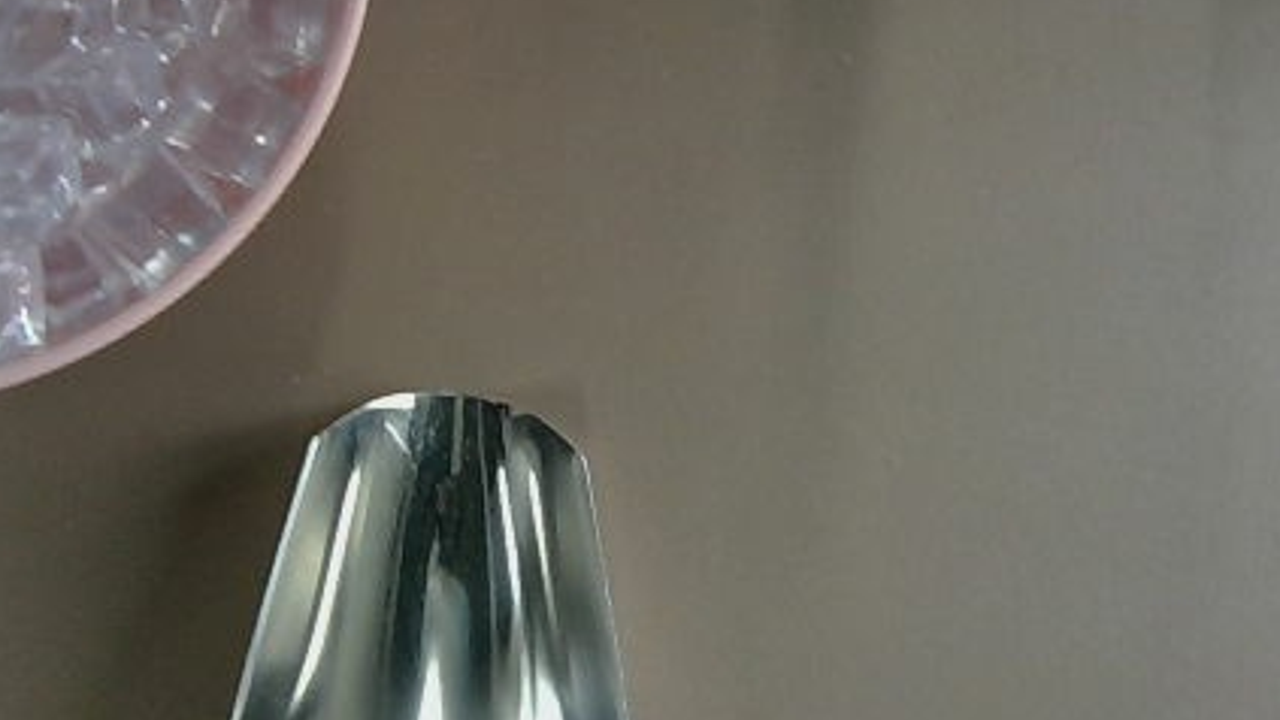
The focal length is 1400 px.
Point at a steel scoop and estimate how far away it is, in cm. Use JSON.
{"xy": [425, 706], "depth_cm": 34.5}
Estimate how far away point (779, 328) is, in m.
0.382
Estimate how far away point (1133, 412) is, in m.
0.389
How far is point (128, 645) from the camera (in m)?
0.364
